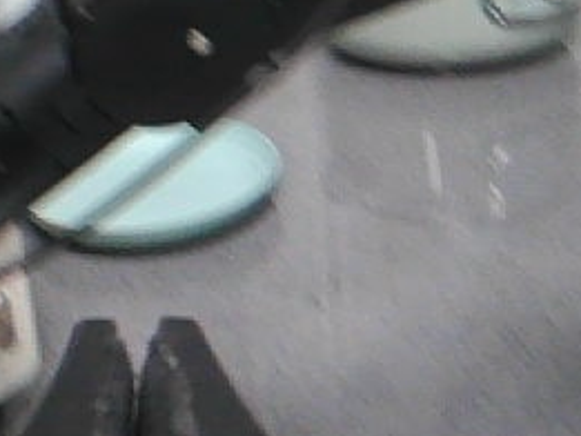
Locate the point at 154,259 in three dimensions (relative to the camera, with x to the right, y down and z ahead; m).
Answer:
(-0.089, 0.028, 0.727)

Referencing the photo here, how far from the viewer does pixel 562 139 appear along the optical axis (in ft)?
2.789

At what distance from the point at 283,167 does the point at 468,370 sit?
0.275m

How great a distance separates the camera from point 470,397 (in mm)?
583

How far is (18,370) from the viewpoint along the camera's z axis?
558 millimetres

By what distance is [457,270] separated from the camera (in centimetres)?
69.3

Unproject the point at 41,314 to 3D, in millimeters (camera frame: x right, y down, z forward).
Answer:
(-153, 61, 676)

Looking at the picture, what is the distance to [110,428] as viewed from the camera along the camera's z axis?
89mm

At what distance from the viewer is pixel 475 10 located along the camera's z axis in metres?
0.963

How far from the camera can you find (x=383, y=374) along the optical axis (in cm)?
60.4

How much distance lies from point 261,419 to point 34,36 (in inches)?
11.55

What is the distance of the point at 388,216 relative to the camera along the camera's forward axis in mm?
758

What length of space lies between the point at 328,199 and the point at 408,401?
9.14 inches

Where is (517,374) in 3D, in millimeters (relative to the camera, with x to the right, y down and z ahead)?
(113, 78, 598)

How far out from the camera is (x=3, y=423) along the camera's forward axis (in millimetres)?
579

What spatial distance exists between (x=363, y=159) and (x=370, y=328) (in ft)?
0.741
